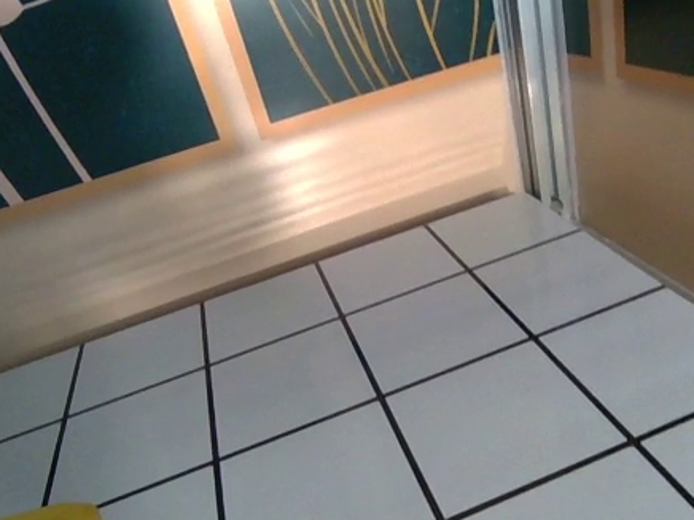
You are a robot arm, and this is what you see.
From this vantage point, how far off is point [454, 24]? Point [454, 24] sits about 21.0 in away.
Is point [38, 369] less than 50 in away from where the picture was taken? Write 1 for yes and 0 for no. 1
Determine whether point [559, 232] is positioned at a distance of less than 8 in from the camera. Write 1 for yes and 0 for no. 0
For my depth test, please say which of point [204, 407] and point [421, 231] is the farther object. I think point [421, 231].
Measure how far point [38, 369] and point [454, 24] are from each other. I'd say 17.2 in.
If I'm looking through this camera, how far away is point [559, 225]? I'd estimate 19.2 in.
